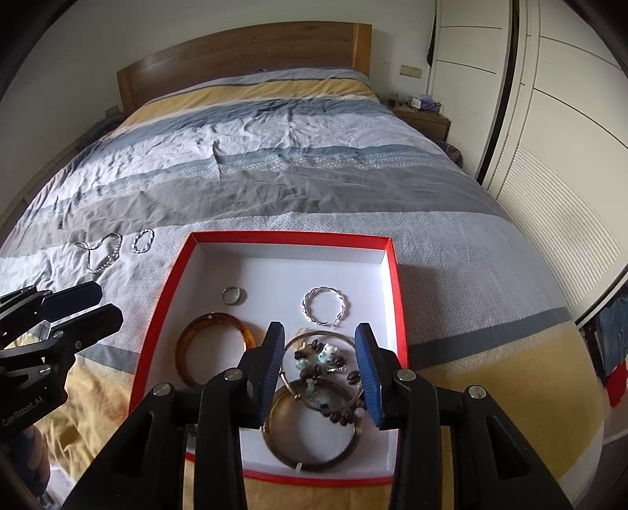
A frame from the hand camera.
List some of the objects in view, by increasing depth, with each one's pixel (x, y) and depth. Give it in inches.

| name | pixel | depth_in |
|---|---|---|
| amber brown bangle | [183, 343] | 7.3 |
| red and white box | [259, 278] | 9.2 |
| wooden nightstand | [435, 126] | 48.5 |

